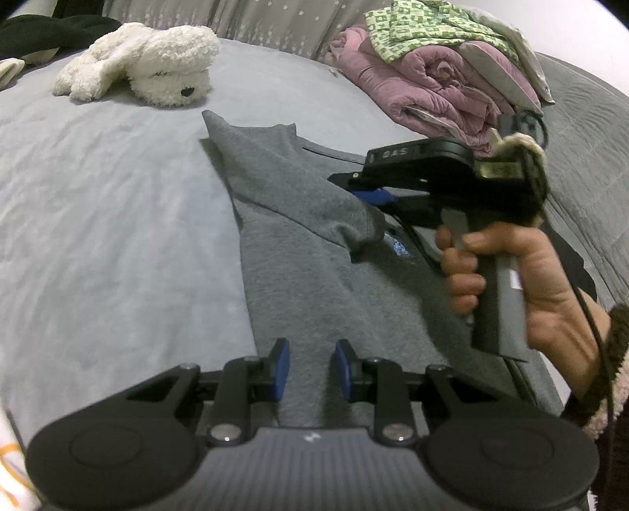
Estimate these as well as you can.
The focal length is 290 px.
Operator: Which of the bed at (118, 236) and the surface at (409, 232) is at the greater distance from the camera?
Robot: The surface at (409, 232).
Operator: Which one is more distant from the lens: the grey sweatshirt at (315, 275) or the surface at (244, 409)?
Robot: The grey sweatshirt at (315, 275).
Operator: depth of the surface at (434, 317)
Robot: 235 mm.
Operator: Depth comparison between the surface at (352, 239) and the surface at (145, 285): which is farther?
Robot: The surface at (352, 239).
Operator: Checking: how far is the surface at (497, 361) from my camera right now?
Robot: 233 mm.
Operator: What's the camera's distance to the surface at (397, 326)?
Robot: 210 mm.
